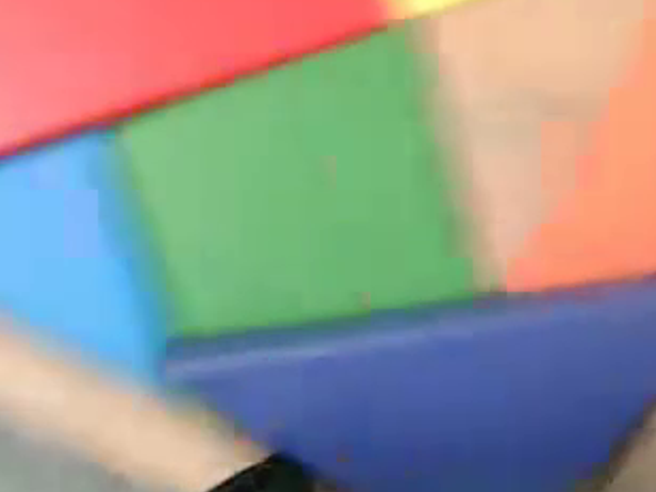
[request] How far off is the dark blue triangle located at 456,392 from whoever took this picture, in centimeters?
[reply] roughly 11.0cm
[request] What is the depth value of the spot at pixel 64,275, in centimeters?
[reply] roughly 11.4cm
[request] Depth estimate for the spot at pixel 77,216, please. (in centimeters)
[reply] roughly 11.2cm
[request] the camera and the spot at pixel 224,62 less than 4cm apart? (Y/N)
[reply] N
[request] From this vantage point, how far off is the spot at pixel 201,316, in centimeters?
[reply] roughly 11.4cm
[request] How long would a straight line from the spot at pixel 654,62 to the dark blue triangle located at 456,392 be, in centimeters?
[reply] roughly 4.3cm
